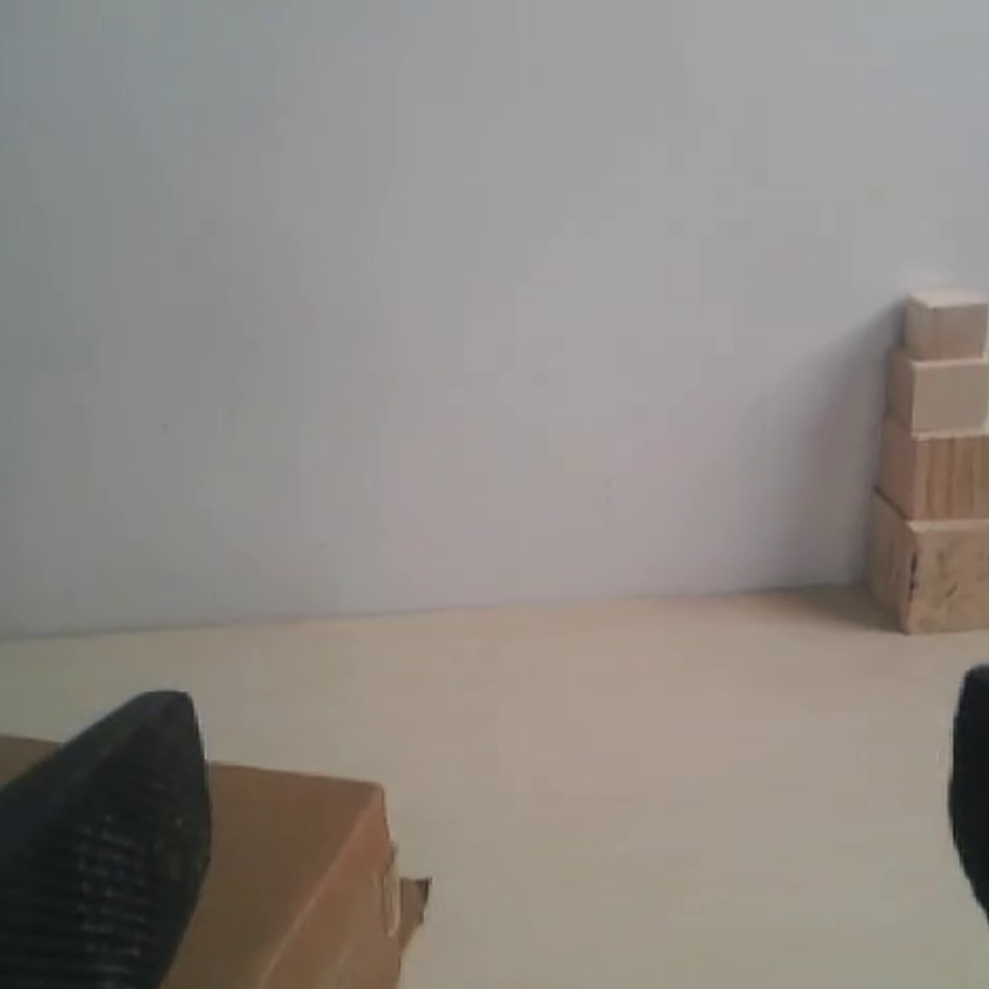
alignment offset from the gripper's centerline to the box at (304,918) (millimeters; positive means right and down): (-89, 201)
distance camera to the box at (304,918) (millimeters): 364
